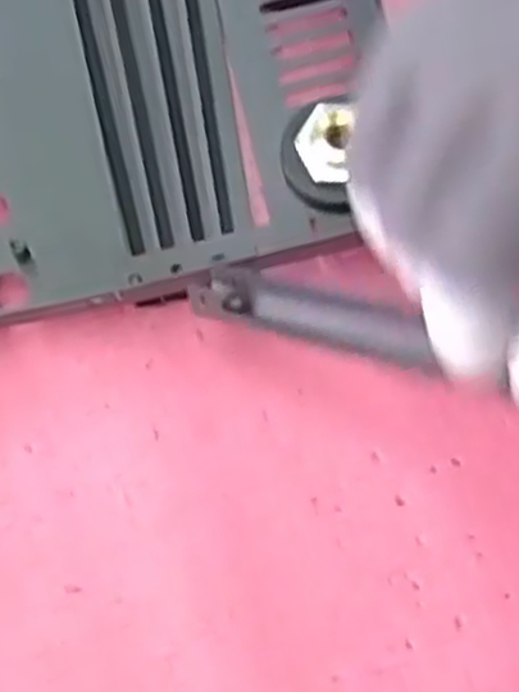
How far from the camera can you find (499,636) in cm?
29.2

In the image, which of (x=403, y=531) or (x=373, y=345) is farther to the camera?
(x=403, y=531)

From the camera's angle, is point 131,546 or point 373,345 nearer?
point 373,345

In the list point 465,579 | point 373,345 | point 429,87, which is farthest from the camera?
point 465,579

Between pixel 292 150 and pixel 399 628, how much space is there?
16.1 cm

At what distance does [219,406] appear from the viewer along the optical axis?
319 mm

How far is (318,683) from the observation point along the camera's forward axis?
0.961 ft

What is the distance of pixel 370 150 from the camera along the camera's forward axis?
0.216 meters

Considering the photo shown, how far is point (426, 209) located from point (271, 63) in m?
0.159

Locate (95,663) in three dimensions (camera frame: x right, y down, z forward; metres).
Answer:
(-0.052, 0.101, 0.297)

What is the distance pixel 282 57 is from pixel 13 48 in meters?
0.094

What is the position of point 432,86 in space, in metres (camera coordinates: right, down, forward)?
(0.036, -0.054, 0.201)

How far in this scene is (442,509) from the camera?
1.000ft

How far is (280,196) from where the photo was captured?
1.062 feet

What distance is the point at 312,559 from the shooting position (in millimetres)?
304

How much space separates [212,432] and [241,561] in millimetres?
44

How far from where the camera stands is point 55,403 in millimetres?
322

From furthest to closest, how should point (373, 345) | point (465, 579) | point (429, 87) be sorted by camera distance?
point (465, 579), point (373, 345), point (429, 87)

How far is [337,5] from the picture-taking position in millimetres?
340

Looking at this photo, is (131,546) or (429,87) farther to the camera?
(131,546)

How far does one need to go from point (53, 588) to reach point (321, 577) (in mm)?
86

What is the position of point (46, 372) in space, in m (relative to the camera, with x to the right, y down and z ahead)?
(-0.071, 0.010, 0.325)

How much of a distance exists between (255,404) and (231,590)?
0.203 ft
